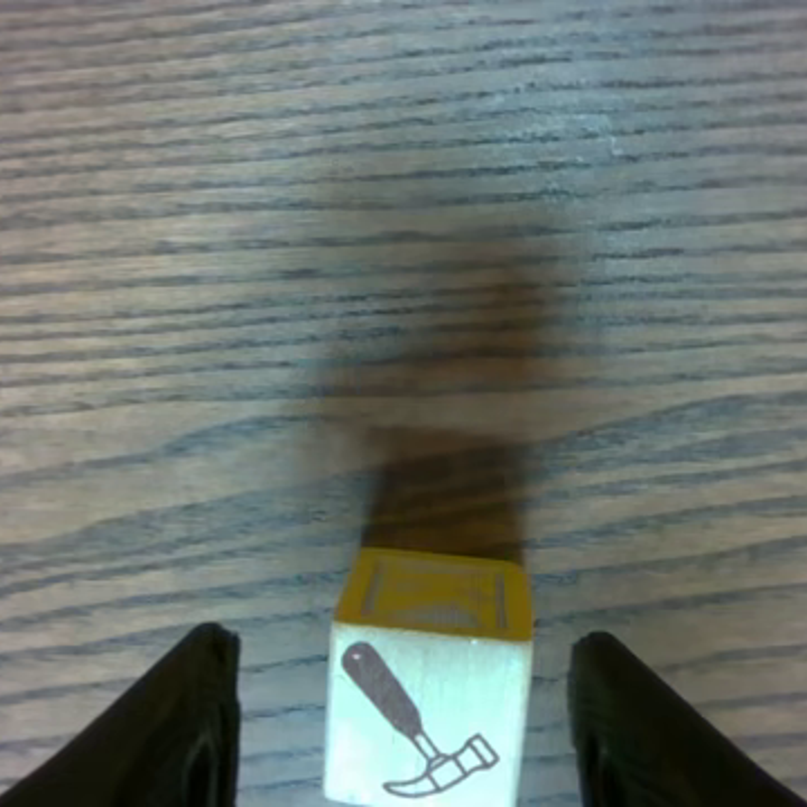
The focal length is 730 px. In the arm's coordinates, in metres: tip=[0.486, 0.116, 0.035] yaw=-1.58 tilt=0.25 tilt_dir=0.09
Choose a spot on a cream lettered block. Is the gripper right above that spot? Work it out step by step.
Cream lettered block: pixel (429, 662)
Going straight down, the gripper lands at: (427, 622)
Gap right in the image ~ 0.001 m
Gap up in the image ~ -0.005 m
Image right, in the arm's axes = (cos(yaw), sin(yaw)) = (cos(-1.58), sin(-1.58)) = (-0.009, -1.000)
Image up, in the arm's axes = (-sin(yaw), cos(yaw)) = (1.000, -0.009)
Move = gap right * image right + gap up * image up = 0.001 * (-0.009, -1.000) + (-0.005) * (1.000, -0.009) = (-0.005, -0.001) m
Goal = tip + move = (0.486, 0.116) + (-0.005, -0.001) = (0.481, 0.115) m
Length of the move = sqrt((-0.005)**2 + (-0.001)**2) = 0.005 m
Lined up (within 0.02 m)? 0.005 < 0.02, so yes
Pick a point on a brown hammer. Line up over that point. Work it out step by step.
Brown hammer: pixel (456, 765)
Going straight down, the gripper lands at: (427, 622)
Gap right in the image ~ 0.004 m
Gap up in the image ~ -0.021 m
Image right, in the arm's axes = (cos(yaw), sin(yaw)) = (cos(-1.58), sin(-1.58)) = (-0.009, -1.000)
Image up, in the arm's axes = (-sin(yaw), cos(yaw)) = (1.000, -0.009)
Move = gap right * image right + gap up * image up = 0.004 * (-0.009, -1.000) + (-0.021) * (1.000, -0.009) = (-0.021, -0.004) m
Goal = tip + move = (0.486, 0.116) + (-0.021, -0.004) = (0.465, 0.112) m
Length of the move = sqrt((-0.021)**2 + (-0.004)**2) = 0.021 m
Lined up before the move (within 0.02 m)? 0.021 >= 0.02, so no
